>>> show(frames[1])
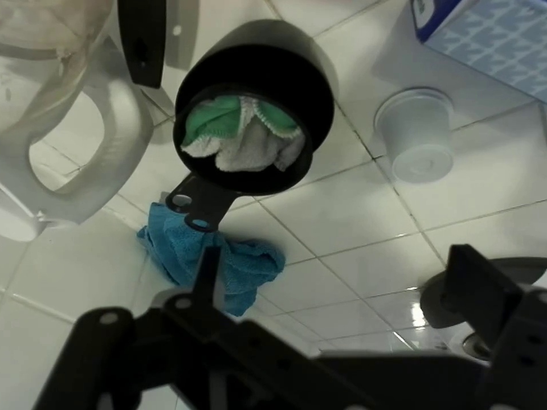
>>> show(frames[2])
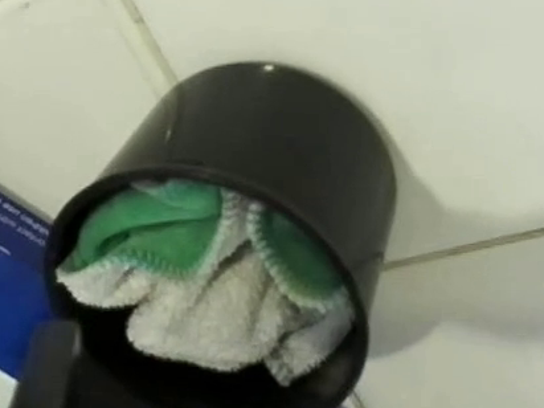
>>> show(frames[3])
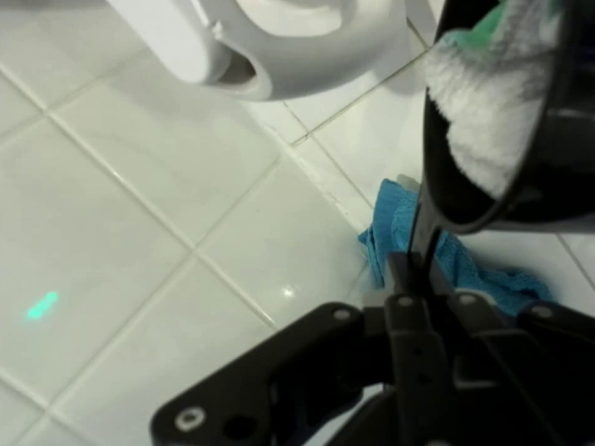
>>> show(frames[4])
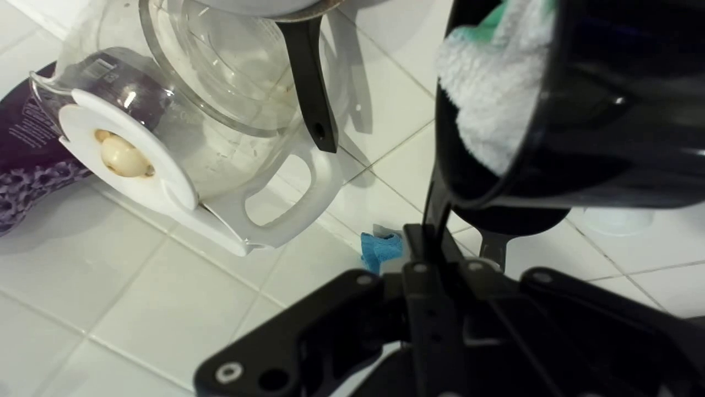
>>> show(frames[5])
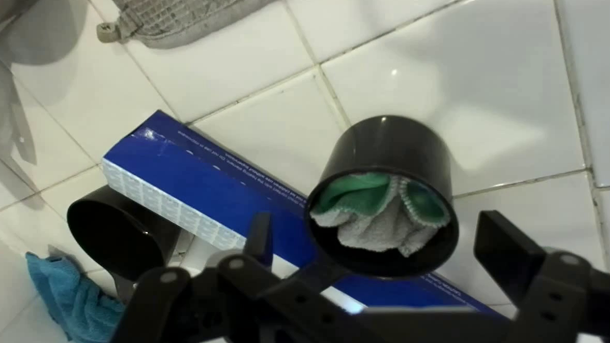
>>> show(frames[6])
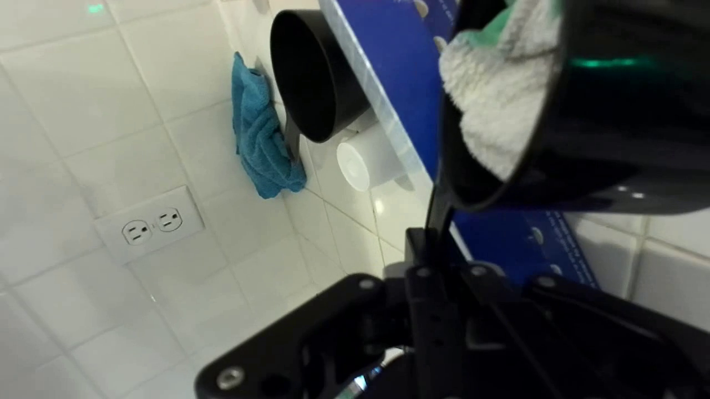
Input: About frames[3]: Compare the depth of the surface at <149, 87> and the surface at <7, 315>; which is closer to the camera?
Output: It's the surface at <7, 315>.
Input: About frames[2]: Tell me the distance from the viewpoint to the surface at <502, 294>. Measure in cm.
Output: Approximately 27.1 cm.
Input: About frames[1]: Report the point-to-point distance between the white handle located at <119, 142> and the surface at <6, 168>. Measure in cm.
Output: They're about 8.9 cm apart.
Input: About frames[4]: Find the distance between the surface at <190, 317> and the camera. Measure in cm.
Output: I'd estimate 40.3 cm.
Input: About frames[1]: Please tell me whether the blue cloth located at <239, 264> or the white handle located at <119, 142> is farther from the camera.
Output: That's the blue cloth.
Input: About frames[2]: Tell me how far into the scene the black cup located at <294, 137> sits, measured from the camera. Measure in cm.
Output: About 22.1 cm.
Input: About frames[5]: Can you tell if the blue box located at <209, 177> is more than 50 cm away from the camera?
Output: No.
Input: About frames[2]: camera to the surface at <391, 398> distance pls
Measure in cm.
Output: Looks like 30.6 cm.
